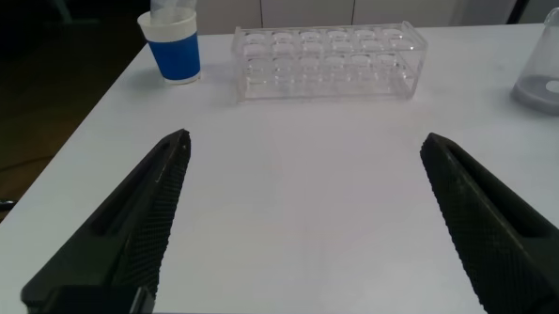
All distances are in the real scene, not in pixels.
straight-line distance pixel [522, 284] to pixel [27, 159]: 1.963 m
distance camera to pixel [27, 159]: 1.513 m
pixel [522, 284] vs pixel [204, 201] nearer camera: pixel [522, 284]
